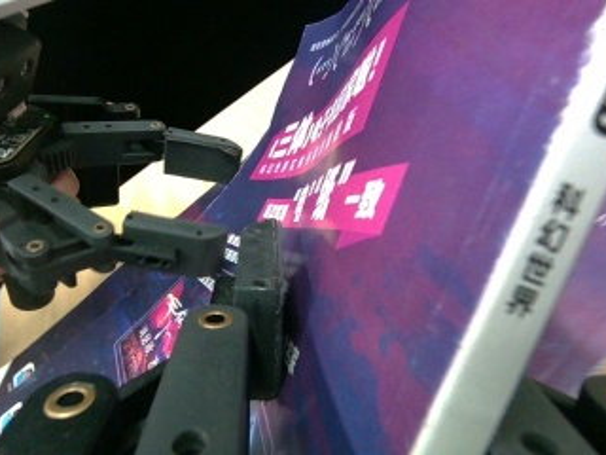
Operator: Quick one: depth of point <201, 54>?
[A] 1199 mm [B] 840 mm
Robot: [A] 1199 mm
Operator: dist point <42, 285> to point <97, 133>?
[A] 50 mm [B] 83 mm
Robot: [B] 83 mm
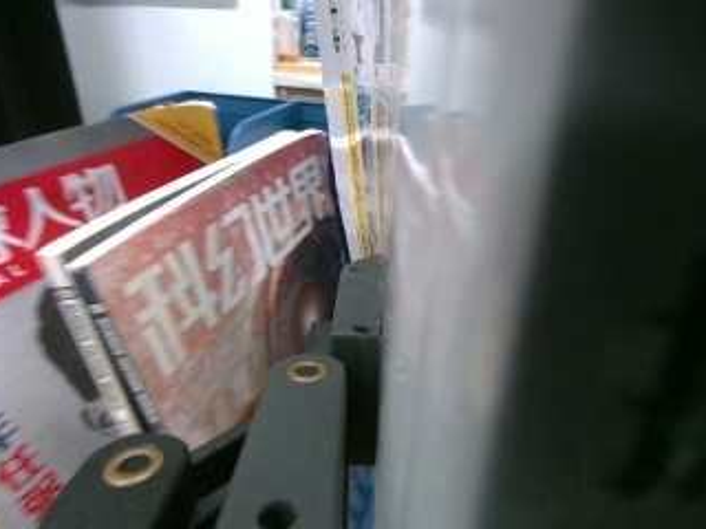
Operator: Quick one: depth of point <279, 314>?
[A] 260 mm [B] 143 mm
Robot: [A] 260 mm
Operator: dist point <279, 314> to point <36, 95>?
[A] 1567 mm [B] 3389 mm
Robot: [A] 1567 mm
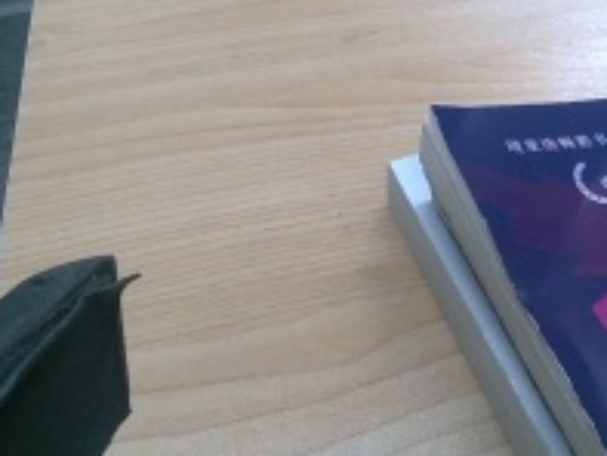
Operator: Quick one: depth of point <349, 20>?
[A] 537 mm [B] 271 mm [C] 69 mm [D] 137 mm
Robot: [B] 271 mm
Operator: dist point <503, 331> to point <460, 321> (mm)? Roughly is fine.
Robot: 15 mm
